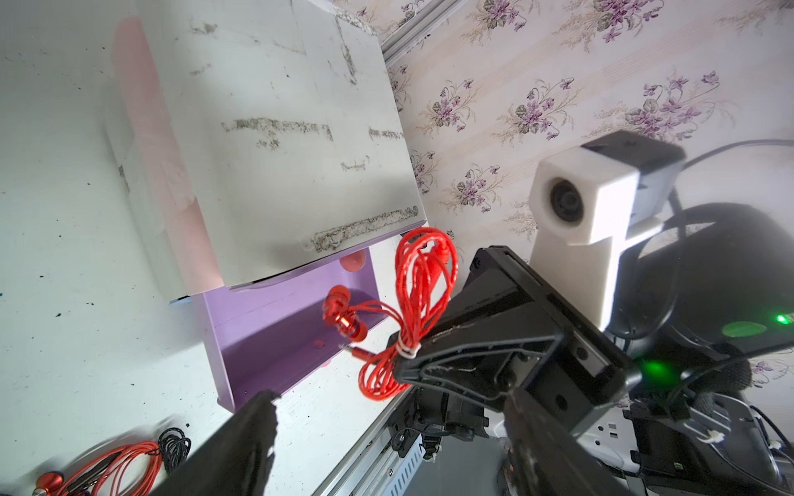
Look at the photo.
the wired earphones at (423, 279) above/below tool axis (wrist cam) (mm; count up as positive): 20
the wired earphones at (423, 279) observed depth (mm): 121
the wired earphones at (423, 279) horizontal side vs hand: right
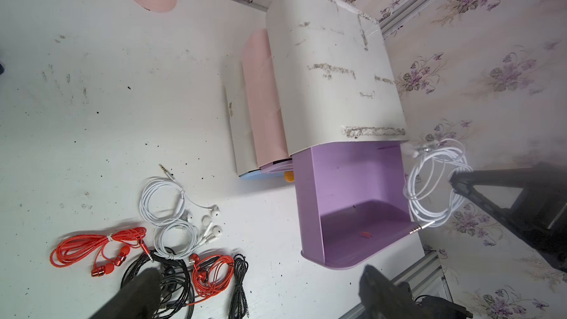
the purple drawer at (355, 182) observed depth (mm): 337
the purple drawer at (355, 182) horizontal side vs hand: right
